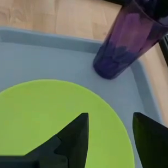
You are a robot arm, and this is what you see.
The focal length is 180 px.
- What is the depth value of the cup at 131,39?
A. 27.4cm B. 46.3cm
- A
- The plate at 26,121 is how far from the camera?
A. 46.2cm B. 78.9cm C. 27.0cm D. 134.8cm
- C
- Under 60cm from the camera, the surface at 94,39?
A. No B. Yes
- B
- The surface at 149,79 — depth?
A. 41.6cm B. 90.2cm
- A
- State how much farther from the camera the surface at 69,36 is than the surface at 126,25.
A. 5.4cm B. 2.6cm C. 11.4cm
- C
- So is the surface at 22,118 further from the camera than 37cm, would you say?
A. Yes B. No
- B
